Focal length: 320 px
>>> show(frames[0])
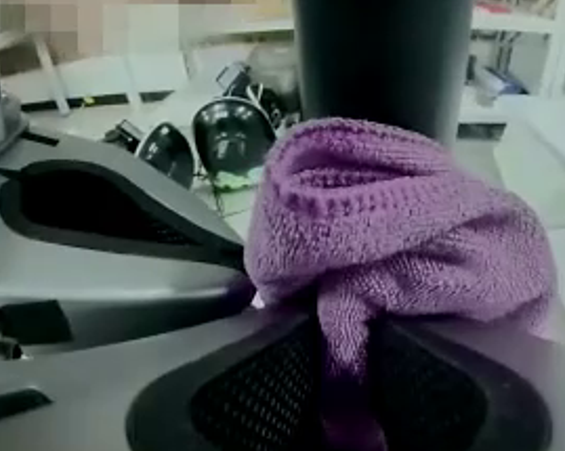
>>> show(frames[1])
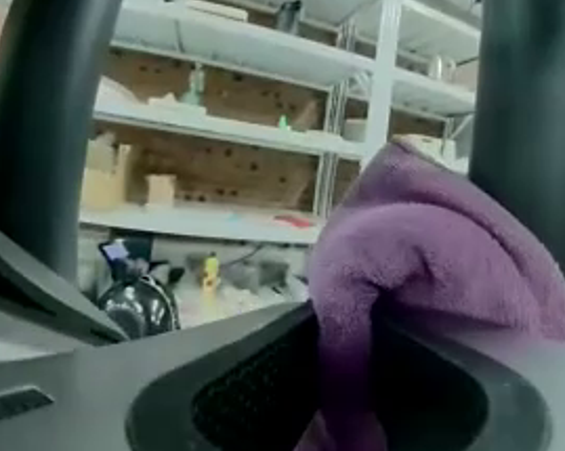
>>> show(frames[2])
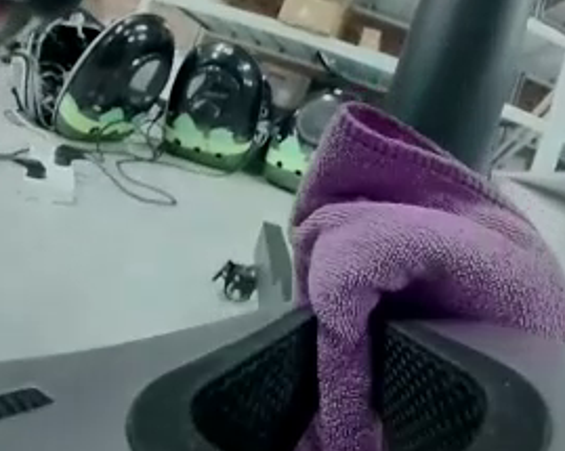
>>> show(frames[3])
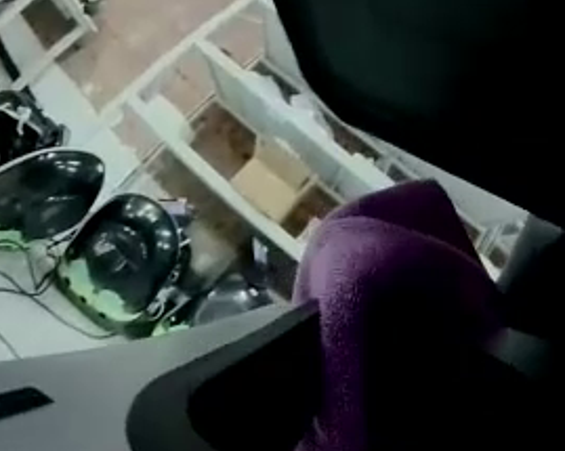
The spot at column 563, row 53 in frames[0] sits 33.5 inches from the camera.
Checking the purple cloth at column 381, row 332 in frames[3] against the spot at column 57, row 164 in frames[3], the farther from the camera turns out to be the spot at column 57, row 164 in frames[3].
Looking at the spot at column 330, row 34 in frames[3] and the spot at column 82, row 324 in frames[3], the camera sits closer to the spot at column 330, row 34 in frames[3].
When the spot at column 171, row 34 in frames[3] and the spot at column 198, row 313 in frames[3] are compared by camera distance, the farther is the spot at column 171, row 34 in frames[3].
